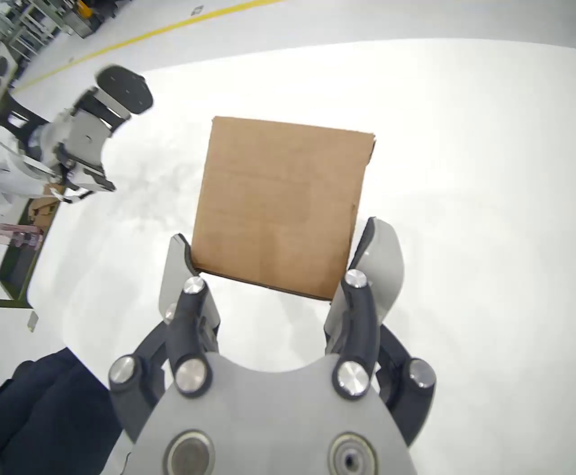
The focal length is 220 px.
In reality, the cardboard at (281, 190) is 7.2 cm wide.
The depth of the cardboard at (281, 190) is 9.4 cm.
